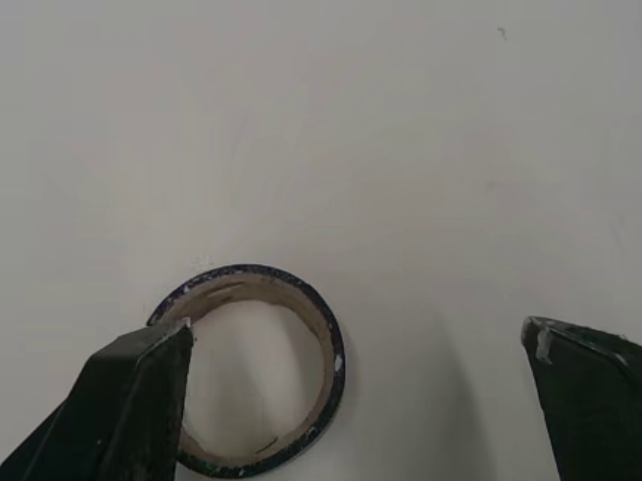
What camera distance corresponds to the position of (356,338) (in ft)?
0.41

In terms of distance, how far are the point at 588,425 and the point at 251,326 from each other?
0.231 ft

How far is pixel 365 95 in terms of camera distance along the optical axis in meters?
0.15

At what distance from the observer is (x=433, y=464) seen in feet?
0.37

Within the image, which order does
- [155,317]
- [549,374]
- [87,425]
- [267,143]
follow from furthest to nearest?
[267,143]
[155,317]
[549,374]
[87,425]

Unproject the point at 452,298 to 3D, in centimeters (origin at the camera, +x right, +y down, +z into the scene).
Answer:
(2.9, 1.3, 12.7)

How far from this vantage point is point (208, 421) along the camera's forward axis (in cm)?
11.9

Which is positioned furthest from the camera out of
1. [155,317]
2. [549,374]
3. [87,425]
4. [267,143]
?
[267,143]

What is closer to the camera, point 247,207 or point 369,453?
point 369,453

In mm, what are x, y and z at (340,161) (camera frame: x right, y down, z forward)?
(5, -19, 143)

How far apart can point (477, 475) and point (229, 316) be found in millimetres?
61

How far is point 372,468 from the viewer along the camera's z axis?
114 millimetres

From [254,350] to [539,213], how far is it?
2.85 inches

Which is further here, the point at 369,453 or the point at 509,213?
the point at 509,213

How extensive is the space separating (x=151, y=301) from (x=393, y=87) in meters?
0.08

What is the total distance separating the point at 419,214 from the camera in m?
0.14

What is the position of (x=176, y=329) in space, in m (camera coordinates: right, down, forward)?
(-0.026, 0.016, 0.105)

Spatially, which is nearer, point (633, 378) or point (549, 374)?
point (633, 378)

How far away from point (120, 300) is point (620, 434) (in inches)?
4.00

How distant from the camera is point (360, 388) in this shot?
12.0cm

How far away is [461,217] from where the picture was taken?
13.6 centimetres

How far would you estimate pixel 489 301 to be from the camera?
0.13 meters

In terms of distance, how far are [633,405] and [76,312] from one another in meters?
0.11
